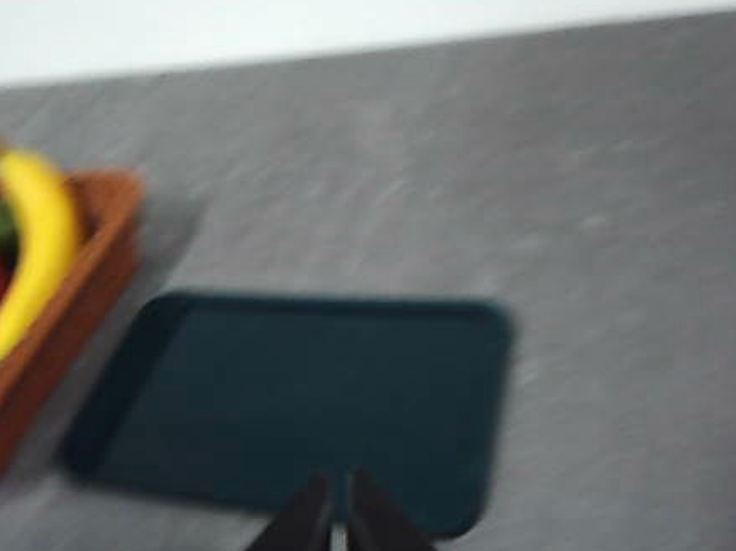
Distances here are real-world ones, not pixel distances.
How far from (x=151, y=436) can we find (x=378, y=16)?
18.30 inches

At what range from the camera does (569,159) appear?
0.563m

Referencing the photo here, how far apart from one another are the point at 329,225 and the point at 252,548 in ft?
1.589

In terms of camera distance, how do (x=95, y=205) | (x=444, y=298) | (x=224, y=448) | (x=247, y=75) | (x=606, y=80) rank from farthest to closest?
1. (x=247, y=75)
2. (x=606, y=80)
3. (x=95, y=205)
4. (x=444, y=298)
5. (x=224, y=448)

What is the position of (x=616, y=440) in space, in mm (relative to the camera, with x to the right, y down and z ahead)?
(126, 84, 392)

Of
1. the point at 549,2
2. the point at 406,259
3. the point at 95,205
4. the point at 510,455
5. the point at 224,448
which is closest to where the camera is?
the point at 510,455

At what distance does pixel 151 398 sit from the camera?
1.588 ft

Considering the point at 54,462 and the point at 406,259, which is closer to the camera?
the point at 54,462

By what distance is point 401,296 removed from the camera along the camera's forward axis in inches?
19.66

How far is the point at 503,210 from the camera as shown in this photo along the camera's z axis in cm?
53.9

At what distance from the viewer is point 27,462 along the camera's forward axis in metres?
0.471

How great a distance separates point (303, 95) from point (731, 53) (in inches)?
14.08

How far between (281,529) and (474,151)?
523mm

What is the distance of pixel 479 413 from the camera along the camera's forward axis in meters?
0.417

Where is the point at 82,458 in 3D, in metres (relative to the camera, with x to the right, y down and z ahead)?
(-0.176, 0.113, 0.459)

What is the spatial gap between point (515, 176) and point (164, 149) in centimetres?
33.7

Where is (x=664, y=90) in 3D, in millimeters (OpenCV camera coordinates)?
(222, -139, 595)

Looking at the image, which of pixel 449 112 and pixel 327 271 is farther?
pixel 449 112

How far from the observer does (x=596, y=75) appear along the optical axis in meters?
0.632

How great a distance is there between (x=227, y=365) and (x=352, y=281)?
10.3 centimetres

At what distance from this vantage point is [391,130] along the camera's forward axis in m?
0.645

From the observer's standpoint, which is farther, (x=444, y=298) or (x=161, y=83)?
(x=161, y=83)

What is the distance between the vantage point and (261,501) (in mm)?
407
